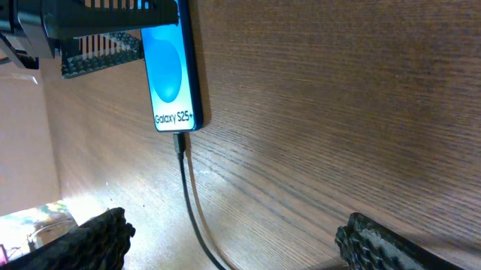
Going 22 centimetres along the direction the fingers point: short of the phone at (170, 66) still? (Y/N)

N

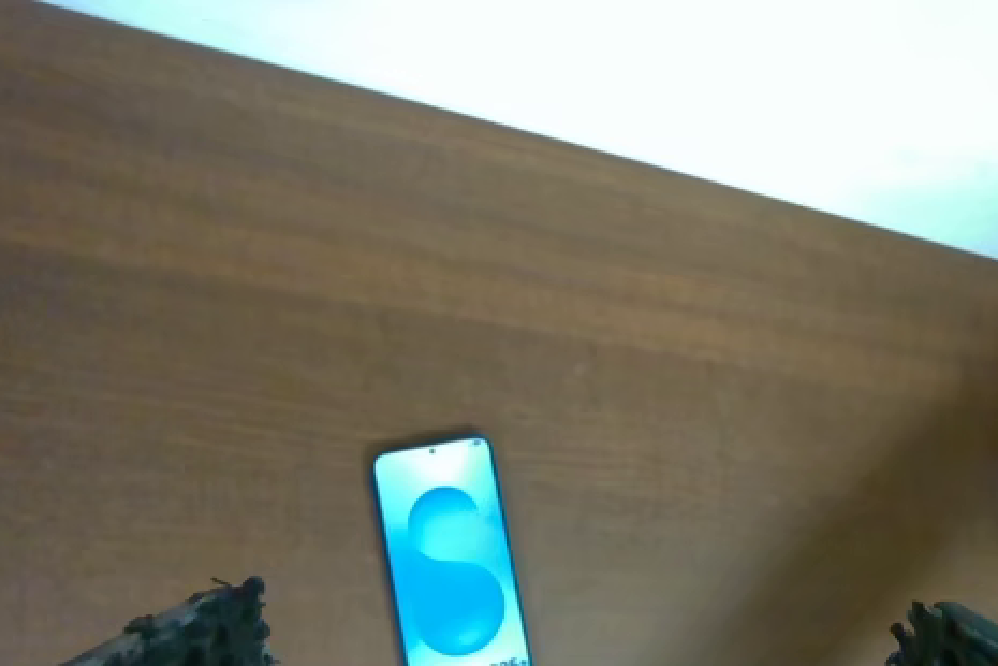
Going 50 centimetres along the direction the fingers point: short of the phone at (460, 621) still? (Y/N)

N

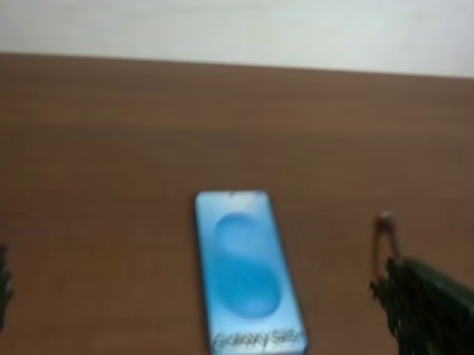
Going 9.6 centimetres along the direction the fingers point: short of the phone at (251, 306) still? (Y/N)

Y

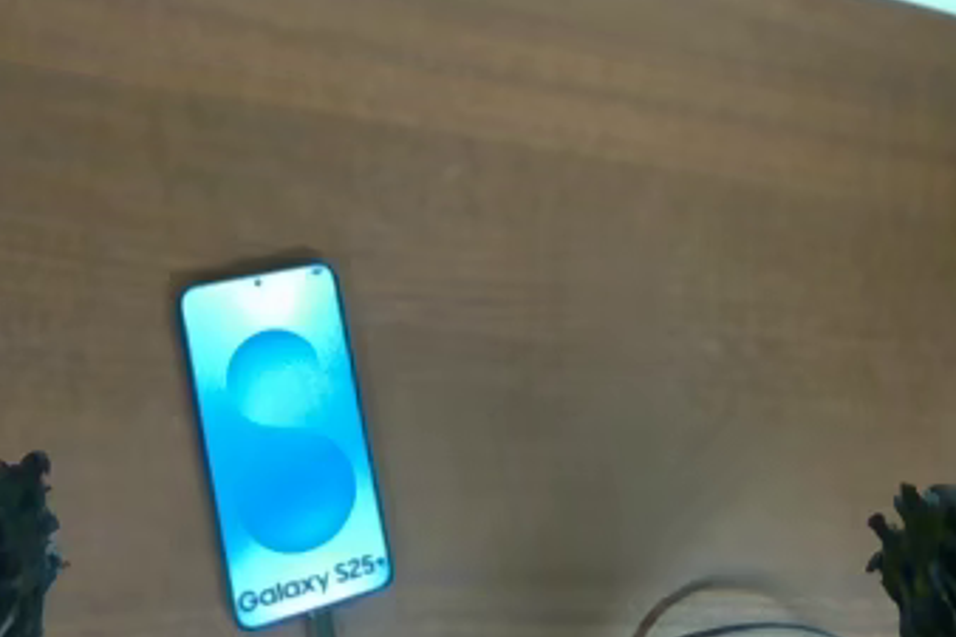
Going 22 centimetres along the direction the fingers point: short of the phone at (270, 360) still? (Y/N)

Y

